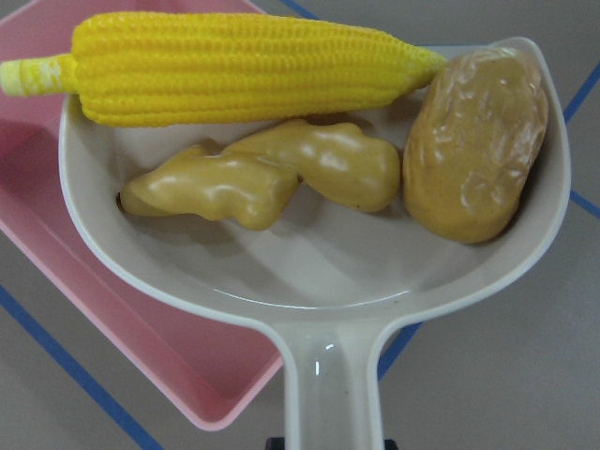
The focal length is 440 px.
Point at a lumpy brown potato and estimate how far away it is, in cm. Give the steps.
Pixel: (475, 136)
Edge pixels: (438, 233), (510, 48)
Span in pixels = sqrt((510 - 438)^2 + (233 - 48)^2) = 199 px
True span: about 7.9 cm
Distance from the camera = focal length * true span / span in pixels = 440 * 7.9 / 199 = 17.5 cm
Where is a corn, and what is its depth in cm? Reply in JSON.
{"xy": [142, 69], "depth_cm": 16.5}
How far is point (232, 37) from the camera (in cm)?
17.1
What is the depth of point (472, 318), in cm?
35.7
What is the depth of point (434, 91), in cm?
18.3
